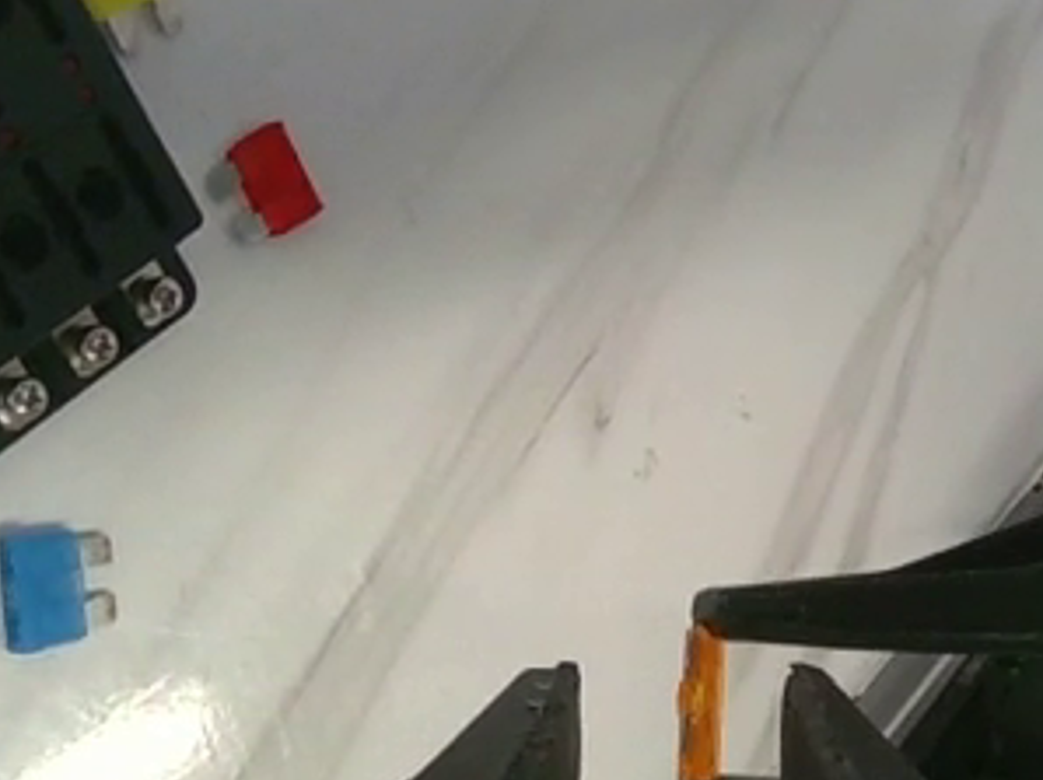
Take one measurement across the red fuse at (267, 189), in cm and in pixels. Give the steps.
True size ≈ 1.9 cm
Opposite edges: (241, 137), (290, 234)
Apparent size = sqrt((290 - 241)^2 + (234 - 137)^2) = 109 px
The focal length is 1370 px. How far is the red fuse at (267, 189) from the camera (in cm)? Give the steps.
Distance = focal length * true size / apparent size = 1370 * 1.9 / 109 = 23.9 cm
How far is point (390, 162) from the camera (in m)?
0.279
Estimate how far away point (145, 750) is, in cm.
23.9
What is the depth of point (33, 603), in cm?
21.8
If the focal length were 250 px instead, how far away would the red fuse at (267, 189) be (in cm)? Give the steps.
Distance = focal length * true size / apparent size = 250 * 1.9 / 109 = 4.4 cm
